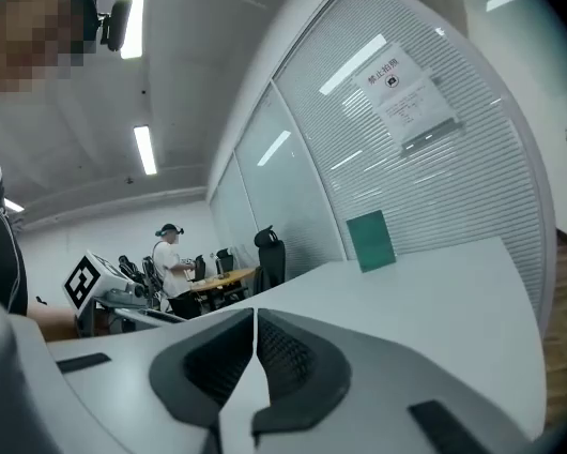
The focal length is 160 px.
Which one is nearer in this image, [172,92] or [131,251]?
[172,92]

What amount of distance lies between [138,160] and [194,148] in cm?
133.0

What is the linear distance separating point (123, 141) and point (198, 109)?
5.389ft

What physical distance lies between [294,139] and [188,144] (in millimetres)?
3040

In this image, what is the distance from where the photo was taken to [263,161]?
1.684m

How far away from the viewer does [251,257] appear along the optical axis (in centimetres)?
242.6

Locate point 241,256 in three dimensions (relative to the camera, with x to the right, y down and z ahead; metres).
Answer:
(-0.753, 0.531, 2.803)

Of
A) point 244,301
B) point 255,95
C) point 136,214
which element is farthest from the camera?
point 136,214

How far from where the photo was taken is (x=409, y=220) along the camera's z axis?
2.428 ft

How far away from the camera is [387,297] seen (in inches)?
17.33

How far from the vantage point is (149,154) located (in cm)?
201.2

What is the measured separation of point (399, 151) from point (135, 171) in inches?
175.55

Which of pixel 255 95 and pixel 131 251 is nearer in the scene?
pixel 255 95

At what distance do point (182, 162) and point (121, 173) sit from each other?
1478 mm

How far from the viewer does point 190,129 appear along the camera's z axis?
266.2 centimetres

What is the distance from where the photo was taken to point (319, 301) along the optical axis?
0.590m

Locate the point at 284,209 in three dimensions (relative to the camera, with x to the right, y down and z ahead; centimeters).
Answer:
(0.7, -17.2, 157.2)

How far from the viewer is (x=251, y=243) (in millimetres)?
2331

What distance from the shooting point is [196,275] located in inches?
126.49

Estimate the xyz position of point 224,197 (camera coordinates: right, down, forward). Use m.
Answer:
(-1.129, -0.575, 2.943)

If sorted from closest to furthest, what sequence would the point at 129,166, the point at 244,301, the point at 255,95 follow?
the point at 244,301
the point at 255,95
the point at 129,166

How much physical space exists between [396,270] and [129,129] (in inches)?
156.48

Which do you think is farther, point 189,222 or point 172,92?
point 189,222
